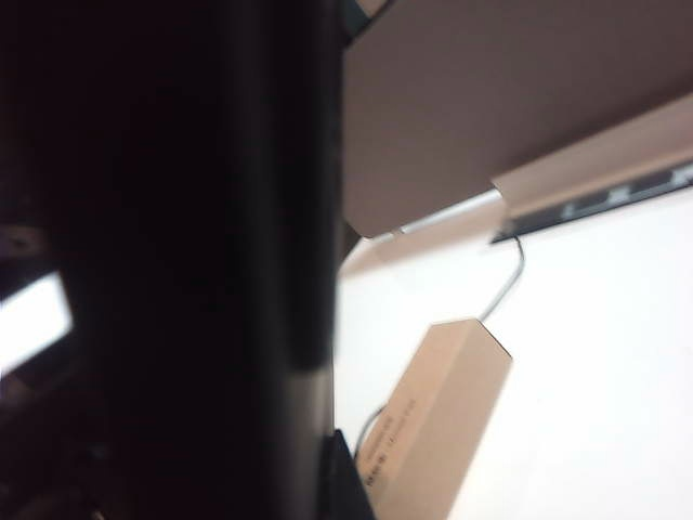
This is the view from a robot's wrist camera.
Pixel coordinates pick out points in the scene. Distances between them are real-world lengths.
Input: Point column 463, row 446 is how far from point column 387, row 124? No need to be exact.
Output: Taking depth into account, point column 387, row 124 and point column 463, row 446 are 56 cm apart.
Input: Estimate how far from the lens point column 500, row 493 is. No need to be exact.
Output: Point column 500, row 493 is at a depth of 40 cm.
Input: What distance separates point column 425, row 447 from the camera? No need to be exact.
Output: Point column 425, row 447 lies at roughly 42 cm from the camera.
Input: Estimate how far from the lens point column 564, row 466 is. No need to be exact.
Output: As far as I can tell, point column 564, row 466 is 38 cm from the camera.
Input: Camera distance of point column 340, row 423? No need to be exact.
Output: The camera sees point column 340, row 423 at a depth of 65 cm.
Input: what is distance of point column 463, row 446 to the camera
No need to be exact.
Output: Point column 463, row 446 appears at a camera distance of 44 cm.
Input: What's the camera depth reading for point column 387, row 124? No need to be exact.
Output: Point column 387, row 124 lies at roughly 84 cm from the camera.
Input: Estimate the camera's range to point column 355, row 141. No need to be exact.
Output: The camera sees point column 355, row 141 at a depth of 91 cm.
